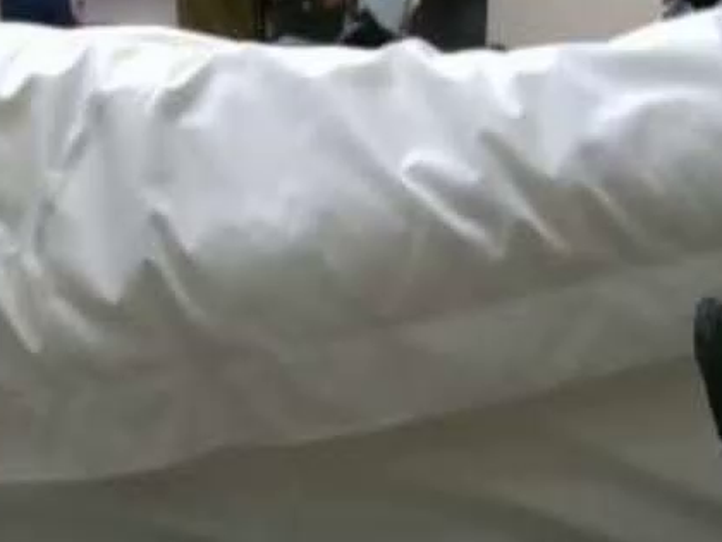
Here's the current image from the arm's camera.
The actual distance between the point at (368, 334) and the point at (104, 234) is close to 140 mm.
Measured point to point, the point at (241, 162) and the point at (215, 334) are 69 mm apart.
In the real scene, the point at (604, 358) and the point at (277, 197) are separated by 181 mm, point to point.
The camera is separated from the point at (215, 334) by 413 mm.
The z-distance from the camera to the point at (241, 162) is 430 mm.
